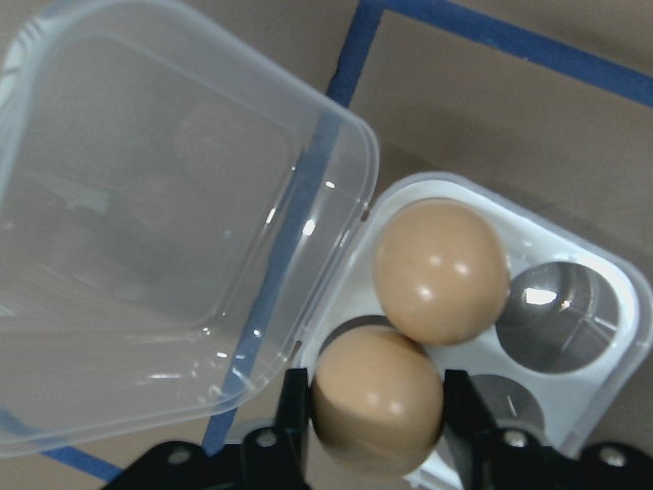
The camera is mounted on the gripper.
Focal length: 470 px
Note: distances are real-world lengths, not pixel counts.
Query: Between point [165, 347] and point [562, 402], what's the distance?
Result: Roughly 16 cm.
Query: How far is the tray at [480, 352] from point [234, 33]?
Result: Around 15 cm.
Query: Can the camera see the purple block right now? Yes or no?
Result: No
